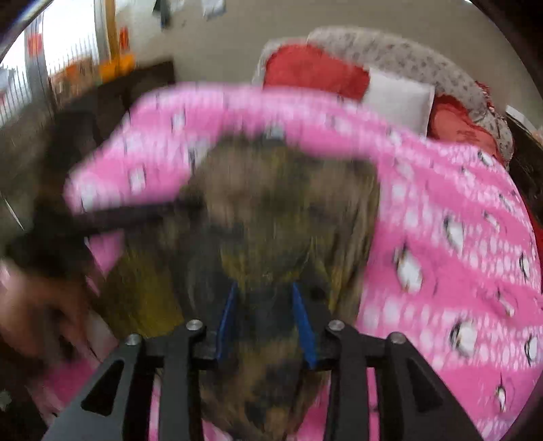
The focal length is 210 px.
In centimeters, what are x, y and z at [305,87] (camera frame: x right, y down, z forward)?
(15.2, -50.6, 59.4)

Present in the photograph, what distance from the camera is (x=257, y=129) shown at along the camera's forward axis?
292 millimetres

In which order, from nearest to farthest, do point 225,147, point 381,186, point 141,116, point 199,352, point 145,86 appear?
point 199,352
point 381,186
point 225,147
point 141,116
point 145,86

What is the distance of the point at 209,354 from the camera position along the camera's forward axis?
6.7cm

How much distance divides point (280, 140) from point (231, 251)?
170mm

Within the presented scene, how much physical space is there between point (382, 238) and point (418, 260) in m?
0.048

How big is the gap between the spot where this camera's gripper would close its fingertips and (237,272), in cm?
2.8

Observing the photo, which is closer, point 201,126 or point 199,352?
point 199,352

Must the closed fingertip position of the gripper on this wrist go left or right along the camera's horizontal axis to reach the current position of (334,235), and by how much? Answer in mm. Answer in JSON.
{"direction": "right", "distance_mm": 56}

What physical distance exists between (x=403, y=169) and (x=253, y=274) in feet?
0.781

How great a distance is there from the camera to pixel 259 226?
17.6 centimetres

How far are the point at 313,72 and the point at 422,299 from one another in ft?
2.531

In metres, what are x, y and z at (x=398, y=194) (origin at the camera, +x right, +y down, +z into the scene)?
(0.162, -0.044, 0.207)

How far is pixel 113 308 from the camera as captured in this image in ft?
0.423

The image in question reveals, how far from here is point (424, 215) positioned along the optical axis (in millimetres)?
190

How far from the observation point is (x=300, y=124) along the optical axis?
0.918 feet

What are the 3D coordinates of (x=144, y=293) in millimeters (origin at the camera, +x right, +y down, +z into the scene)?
(-89, 46, 134)

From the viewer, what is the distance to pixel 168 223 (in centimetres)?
17.7

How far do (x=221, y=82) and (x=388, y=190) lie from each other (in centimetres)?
150.1

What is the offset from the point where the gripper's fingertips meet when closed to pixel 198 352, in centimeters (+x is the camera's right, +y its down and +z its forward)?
(-2.6, 1.0, -6.2)

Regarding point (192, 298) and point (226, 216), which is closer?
point (192, 298)

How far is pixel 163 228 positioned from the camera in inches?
6.81

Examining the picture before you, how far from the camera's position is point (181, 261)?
0.502ft

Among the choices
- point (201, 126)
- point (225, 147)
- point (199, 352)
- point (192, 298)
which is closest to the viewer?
point (199, 352)

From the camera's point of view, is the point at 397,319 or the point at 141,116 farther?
the point at 141,116

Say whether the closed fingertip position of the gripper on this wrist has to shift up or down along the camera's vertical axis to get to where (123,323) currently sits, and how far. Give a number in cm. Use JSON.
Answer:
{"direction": "down", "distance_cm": 3.4}

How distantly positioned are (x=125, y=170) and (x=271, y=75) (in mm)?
710
